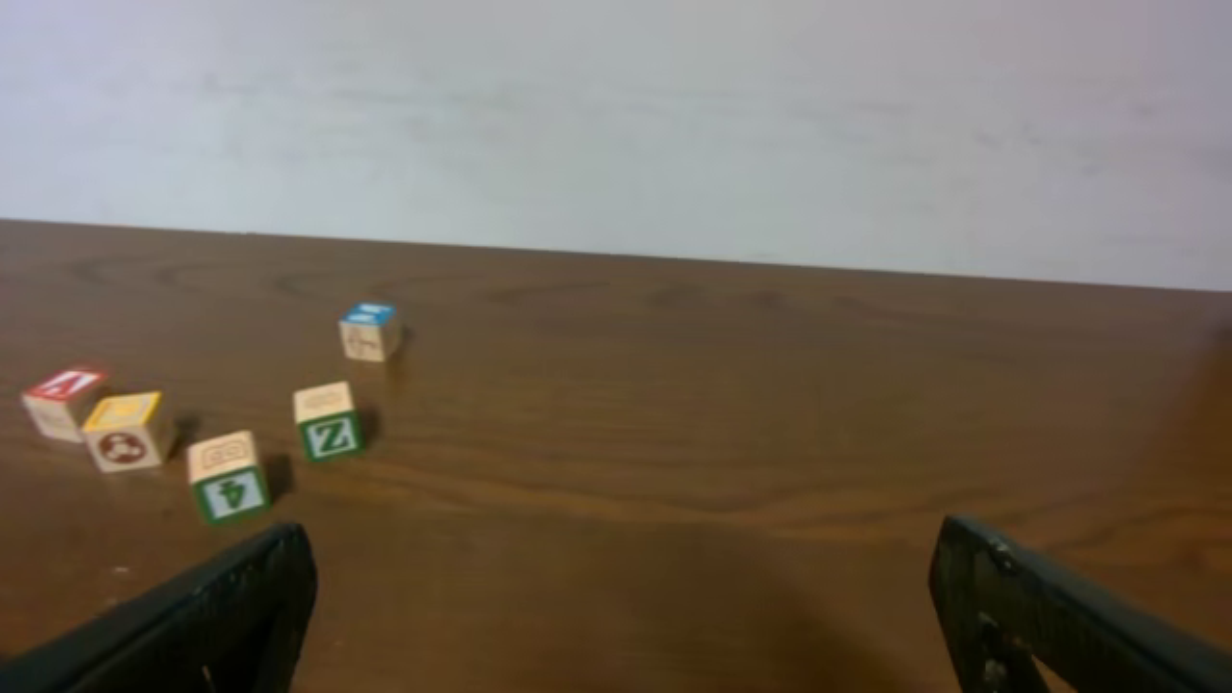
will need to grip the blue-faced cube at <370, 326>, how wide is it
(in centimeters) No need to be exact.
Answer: It's about 4 centimeters across.
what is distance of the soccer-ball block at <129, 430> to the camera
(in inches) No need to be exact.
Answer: It's 13 inches away.
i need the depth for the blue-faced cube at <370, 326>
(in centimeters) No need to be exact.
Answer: The depth is 42 centimeters.
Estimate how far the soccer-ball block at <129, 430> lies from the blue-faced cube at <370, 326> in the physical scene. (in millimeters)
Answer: Roughly 145 millimeters in a straight line.
